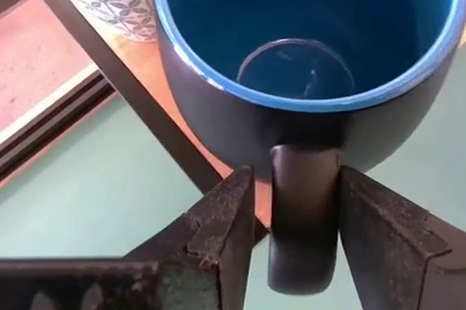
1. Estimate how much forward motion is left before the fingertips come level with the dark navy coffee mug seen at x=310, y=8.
about 5.7 centimetres
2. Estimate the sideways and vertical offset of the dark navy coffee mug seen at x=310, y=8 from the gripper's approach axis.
right 0.9 centimetres / up 4.5 centimetres
